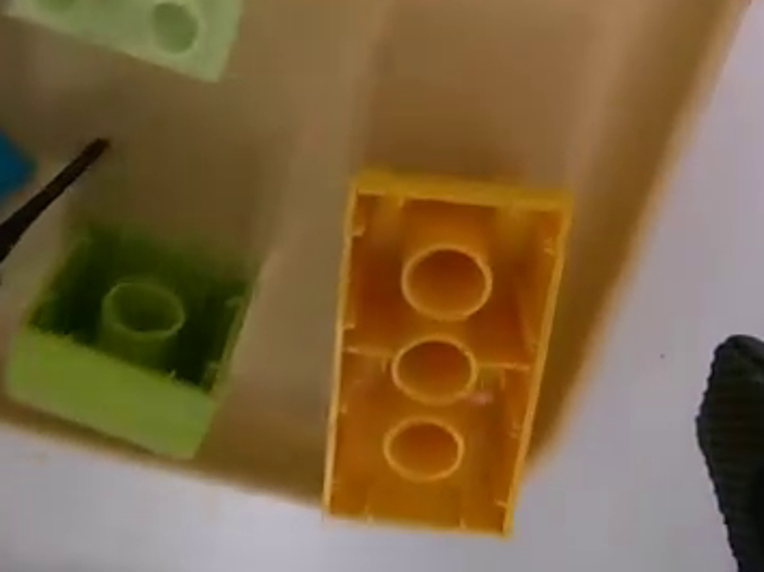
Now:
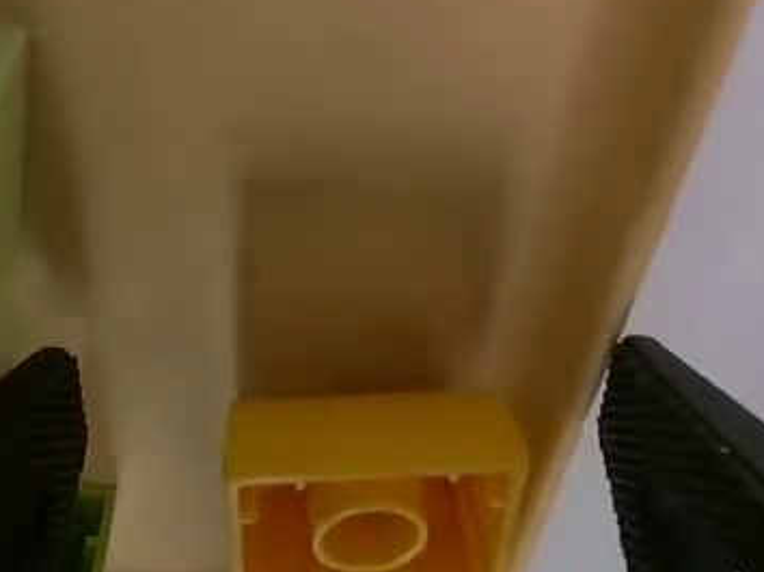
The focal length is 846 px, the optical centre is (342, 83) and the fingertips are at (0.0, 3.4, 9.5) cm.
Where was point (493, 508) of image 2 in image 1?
[546, 254]
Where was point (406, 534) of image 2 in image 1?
[476, 282]
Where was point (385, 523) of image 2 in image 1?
[460, 269]
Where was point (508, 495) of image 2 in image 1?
[558, 240]
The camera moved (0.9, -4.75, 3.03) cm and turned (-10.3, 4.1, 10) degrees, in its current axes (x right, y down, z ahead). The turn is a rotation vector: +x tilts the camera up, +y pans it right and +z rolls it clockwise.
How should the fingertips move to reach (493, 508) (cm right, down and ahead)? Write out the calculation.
In image 1: (546, 254)
Lens distortion: small
With the camera's turn undone = (546, 254) rotated by (10.3, -4.1, -10) degrees = (493, 68)
Shift in y = 68 - 508 = -440 px
Pixels from centre = 68 - 83 = -15 px
Depth = (focal length · move down - pixels from centre · move ahead) / shift = (846 · (-4.75) - (-15) · 3.03) / (-440) = (-4018.5 - (-45.45)) / (-440) = -3973.05 / (-440) = 9.0 cm
Right of the camera = (x - centre x) · depth / focal length = (493 - 342) · 9.0 / 846 = 1.6 cm
Down from the camera = (y - centre y) · depth / focal length = (508 - 83) · 9.0 / 846 = 4.5 cm
From the fingertips = (right, down, depth) - fingertips = (1.6, 4.5, 9.0) - (0.0, 3.4, 9.5) = (1.6, 1.1, -0.5) cm
Between the fingers? yes
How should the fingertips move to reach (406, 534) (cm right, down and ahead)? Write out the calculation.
In image 1: (476, 282)
Lens distortion: small
With the camera's turn undone = (476, 282) rotated by (10.3, -4.1, -10) degrees = (431, 106)
Shift in y = 106 - 534 = -428 px
Pixels from centre = 106 - 83 = 23 px
Depth = (focal length · move down - pixels from centre · move ahead) / shift = (846 · (-4.75) - 23 · 3.03) / (-428) = (-4018.5 - 69.69) / (-428) = -4088.19 / (-428) = 9.6 cm
Right of the camera = (x - centre x) · depth / focal length = (406 - 342) · 9.6 / 846 = 0.7 cm
Down from the camera = (y - centre y) · depth / focal length = (534 - 83) · 9.6 / 846 = 5.1 cm
From the fingertips = (right, down, depth) - fingertips = (0.7, 5.1, 9.6) - (0.0, 3.4, 9.5) = (0.7, 1.7, 0.1) cm
Between the fingers? maybe
